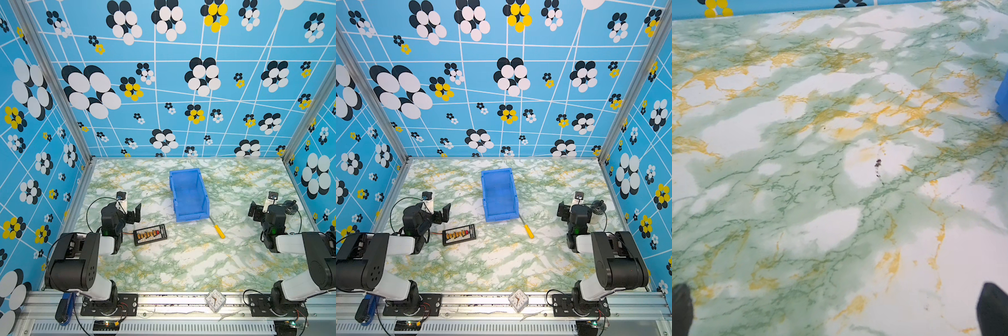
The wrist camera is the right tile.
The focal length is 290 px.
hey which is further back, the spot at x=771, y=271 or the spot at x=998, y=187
the spot at x=998, y=187
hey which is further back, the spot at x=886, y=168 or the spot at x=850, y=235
the spot at x=886, y=168
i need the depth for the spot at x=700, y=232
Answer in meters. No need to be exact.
0.19 m
